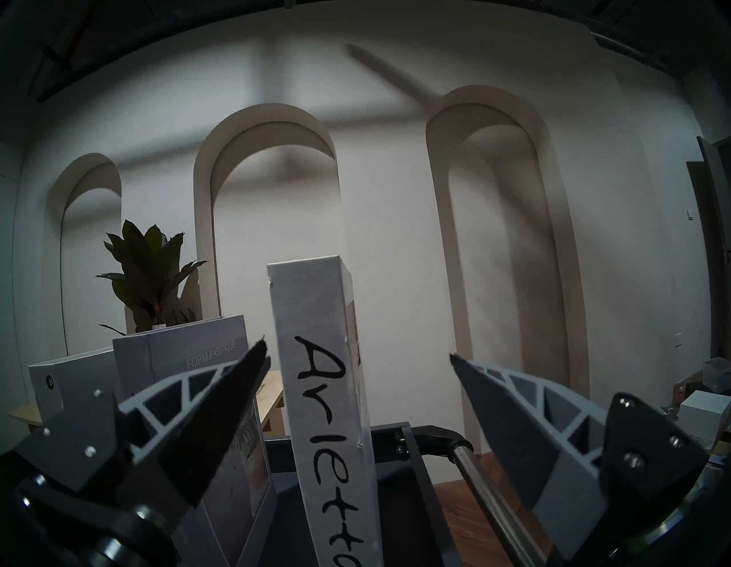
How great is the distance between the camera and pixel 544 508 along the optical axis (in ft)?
0.20

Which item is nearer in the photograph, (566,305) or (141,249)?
(141,249)

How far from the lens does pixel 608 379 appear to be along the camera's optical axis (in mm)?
1397

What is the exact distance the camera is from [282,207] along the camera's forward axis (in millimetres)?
1618

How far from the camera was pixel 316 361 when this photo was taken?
15.2 centimetres

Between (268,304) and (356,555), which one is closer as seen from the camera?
(356,555)

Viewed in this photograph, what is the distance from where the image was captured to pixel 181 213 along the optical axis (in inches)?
55.75

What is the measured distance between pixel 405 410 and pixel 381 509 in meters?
1.18

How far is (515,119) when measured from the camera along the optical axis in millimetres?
1652

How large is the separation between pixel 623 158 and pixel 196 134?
2669mm

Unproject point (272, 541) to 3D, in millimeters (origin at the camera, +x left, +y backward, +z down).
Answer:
(94, -248, 274)

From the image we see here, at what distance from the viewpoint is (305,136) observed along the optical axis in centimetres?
163.8

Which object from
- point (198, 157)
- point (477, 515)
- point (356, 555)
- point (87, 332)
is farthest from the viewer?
point (87, 332)

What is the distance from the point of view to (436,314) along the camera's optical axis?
1.41m

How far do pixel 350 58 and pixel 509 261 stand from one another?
5.024 feet

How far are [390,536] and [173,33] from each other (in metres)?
2.74

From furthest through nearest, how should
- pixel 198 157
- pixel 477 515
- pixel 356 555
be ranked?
pixel 198 157, pixel 477 515, pixel 356 555

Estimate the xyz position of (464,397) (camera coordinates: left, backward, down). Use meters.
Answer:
(-0.590, -1.546, 0.658)

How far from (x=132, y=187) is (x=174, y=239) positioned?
61.4 centimetres

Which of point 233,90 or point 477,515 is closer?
point 477,515

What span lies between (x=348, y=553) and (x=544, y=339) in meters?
1.85

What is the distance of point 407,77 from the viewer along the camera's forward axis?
4.850 ft

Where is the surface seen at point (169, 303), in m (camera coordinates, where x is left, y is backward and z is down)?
(1.005, -1.366, 0.106)
